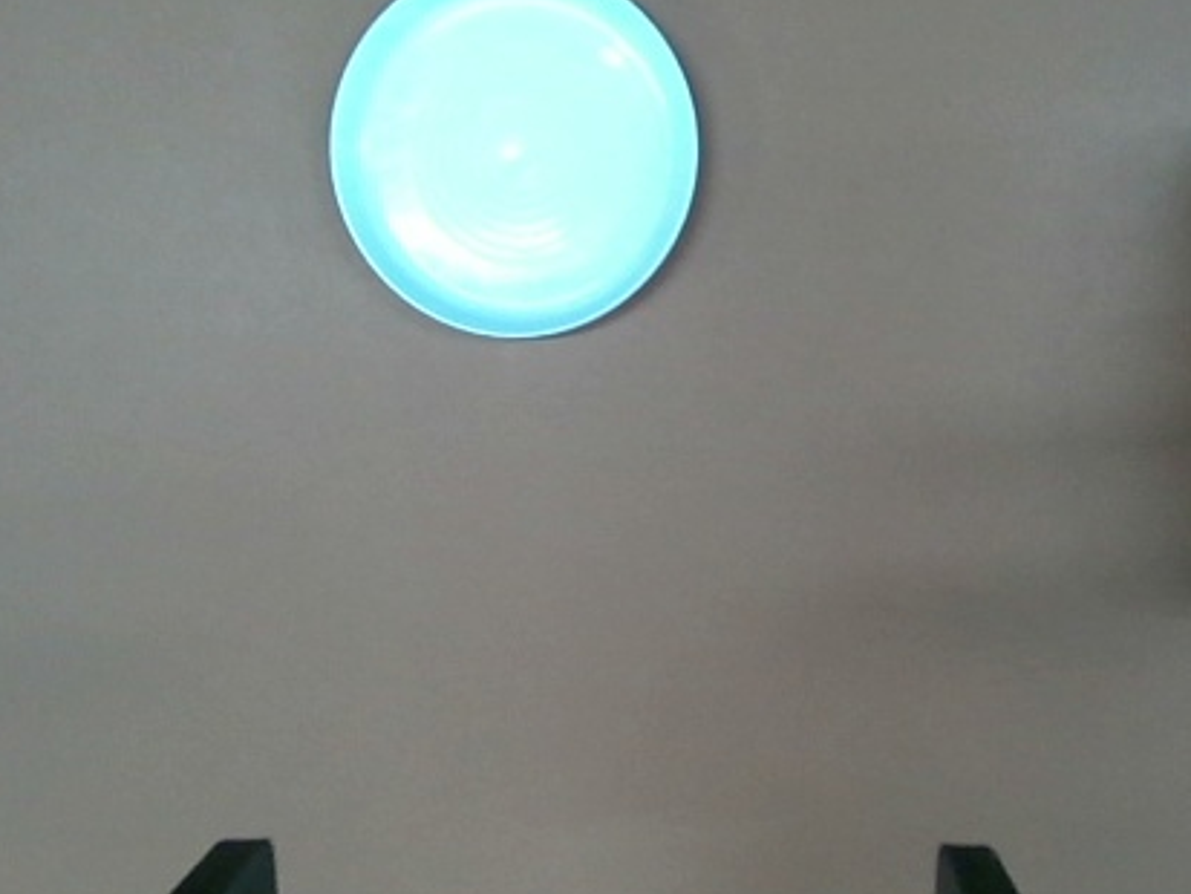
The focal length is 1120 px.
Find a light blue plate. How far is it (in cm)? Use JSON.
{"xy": [514, 125], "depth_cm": 56.6}
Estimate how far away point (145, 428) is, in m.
0.60
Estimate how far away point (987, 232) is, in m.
0.57
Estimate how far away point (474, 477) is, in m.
0.60
